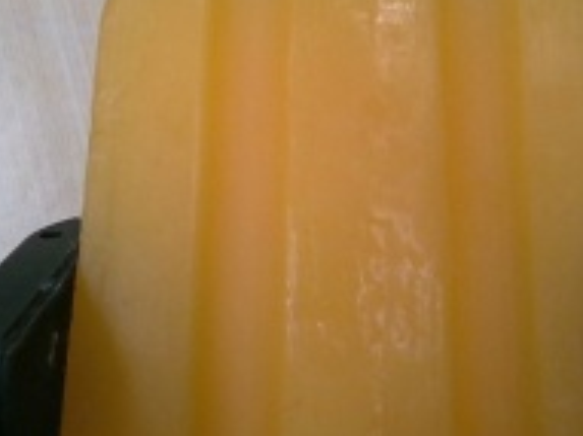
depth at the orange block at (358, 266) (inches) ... 2.9
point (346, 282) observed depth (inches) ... 2.9
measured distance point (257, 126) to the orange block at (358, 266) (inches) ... 0.8
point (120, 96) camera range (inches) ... 3.1
